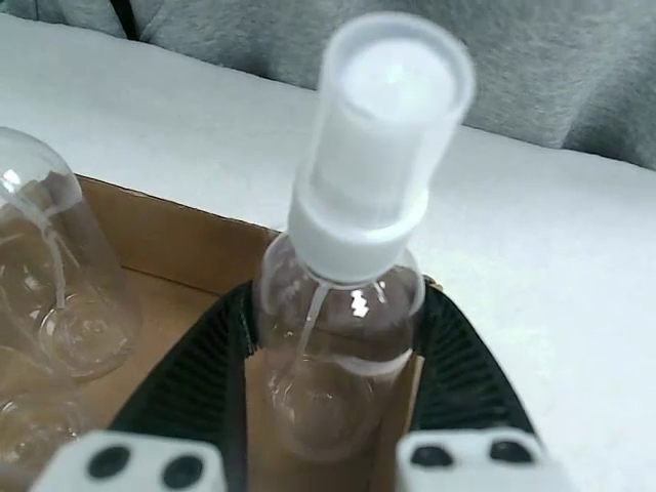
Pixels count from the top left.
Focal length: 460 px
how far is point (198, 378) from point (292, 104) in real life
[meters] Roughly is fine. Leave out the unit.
0.23

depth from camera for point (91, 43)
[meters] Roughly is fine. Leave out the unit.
0.31

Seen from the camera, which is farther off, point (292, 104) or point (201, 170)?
point (292, 104)

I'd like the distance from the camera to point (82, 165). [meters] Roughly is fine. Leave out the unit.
0.25

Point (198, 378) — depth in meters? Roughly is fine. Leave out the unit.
0.10

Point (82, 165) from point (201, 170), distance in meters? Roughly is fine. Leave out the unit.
0.06

